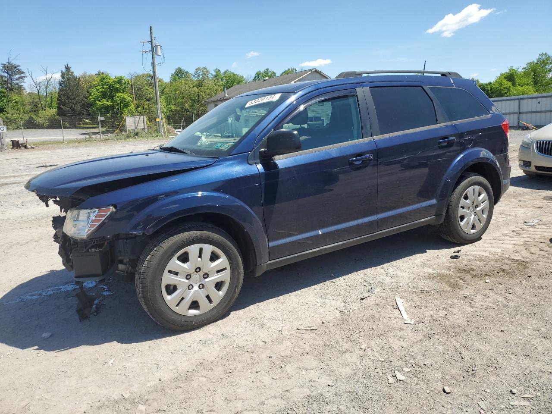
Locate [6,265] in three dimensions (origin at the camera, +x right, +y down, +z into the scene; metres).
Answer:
(-3.22, 0.69, 5.05)

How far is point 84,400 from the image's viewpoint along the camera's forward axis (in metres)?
2.65

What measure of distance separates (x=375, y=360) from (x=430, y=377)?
1.19 feet

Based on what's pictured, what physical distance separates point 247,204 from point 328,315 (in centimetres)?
115

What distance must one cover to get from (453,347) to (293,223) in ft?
5.21

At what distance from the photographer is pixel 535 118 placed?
28766 millimetres

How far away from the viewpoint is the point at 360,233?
4.20 m

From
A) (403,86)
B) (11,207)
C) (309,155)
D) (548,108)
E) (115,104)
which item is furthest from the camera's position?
(115,104)

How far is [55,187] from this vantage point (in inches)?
125

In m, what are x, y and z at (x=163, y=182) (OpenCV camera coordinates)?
(-0.87, -0.19, 3.28)

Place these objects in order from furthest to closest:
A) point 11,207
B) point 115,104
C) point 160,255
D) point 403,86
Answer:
point 115,104 > point 11,207 > point 403,86 > point 160,255

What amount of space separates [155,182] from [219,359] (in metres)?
1.41

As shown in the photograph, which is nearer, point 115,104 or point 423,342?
point 423,342

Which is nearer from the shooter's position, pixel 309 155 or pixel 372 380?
pixel 372 380

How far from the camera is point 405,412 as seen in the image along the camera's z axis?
7.81 feet

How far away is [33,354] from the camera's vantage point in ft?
10.5

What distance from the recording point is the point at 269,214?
364 cm

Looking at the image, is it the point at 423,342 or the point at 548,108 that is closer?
the point at 423,342

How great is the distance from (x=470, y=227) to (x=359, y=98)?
210cm

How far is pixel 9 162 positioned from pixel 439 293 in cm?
1954

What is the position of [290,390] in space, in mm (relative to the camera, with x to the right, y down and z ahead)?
(90, 1140, 2623)

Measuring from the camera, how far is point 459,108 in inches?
197

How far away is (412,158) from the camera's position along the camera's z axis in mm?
4422
